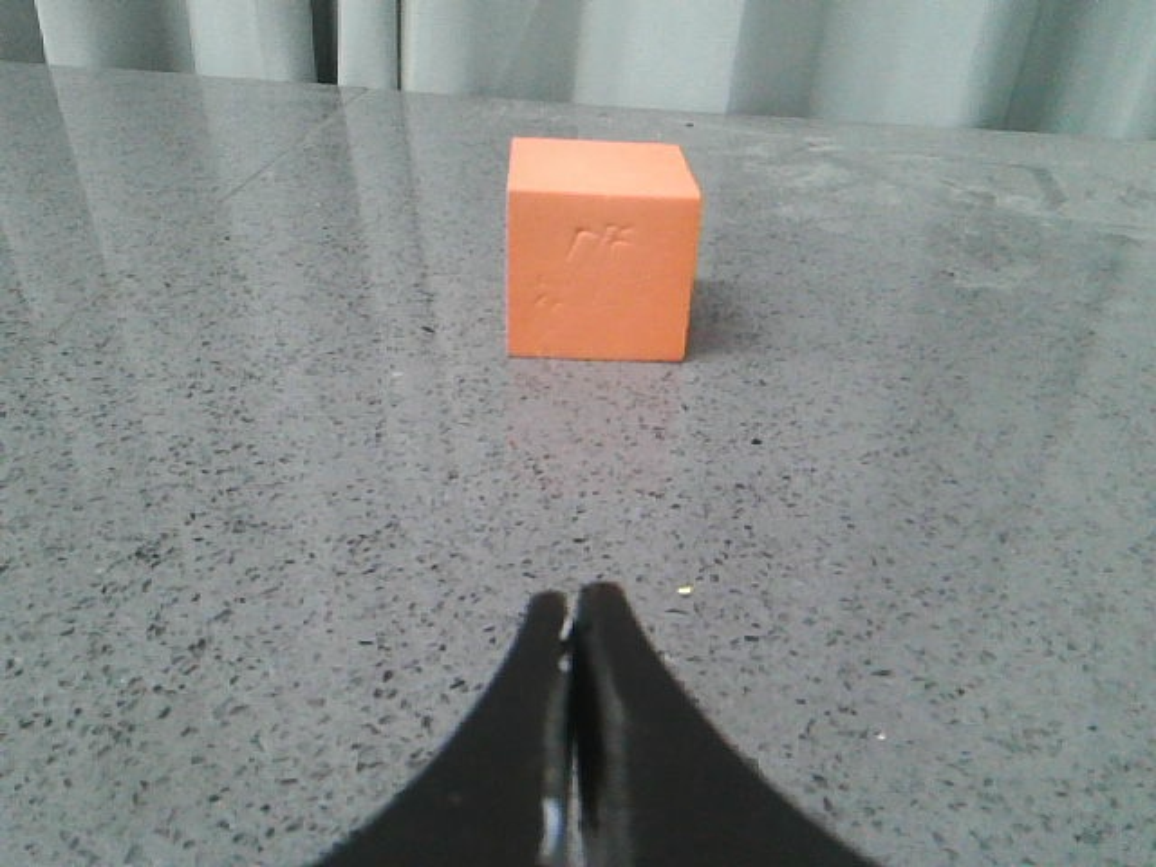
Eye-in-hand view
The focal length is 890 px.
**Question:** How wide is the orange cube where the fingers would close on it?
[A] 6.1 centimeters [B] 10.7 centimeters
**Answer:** A

